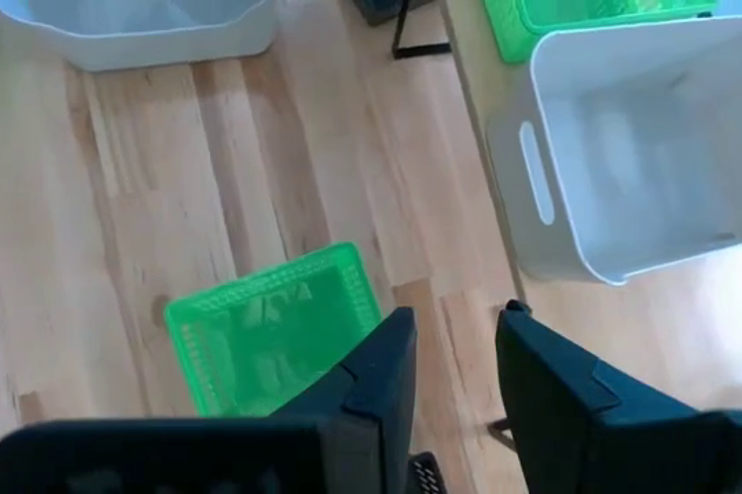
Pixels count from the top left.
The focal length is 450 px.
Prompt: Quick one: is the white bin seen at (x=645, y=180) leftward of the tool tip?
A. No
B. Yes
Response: A

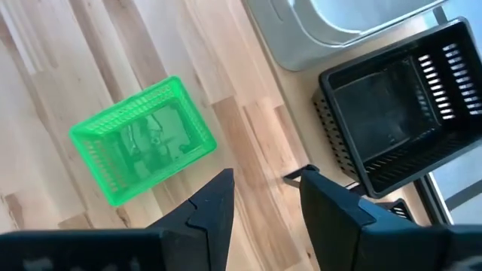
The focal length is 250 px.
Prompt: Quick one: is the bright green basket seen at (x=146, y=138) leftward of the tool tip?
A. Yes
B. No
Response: A

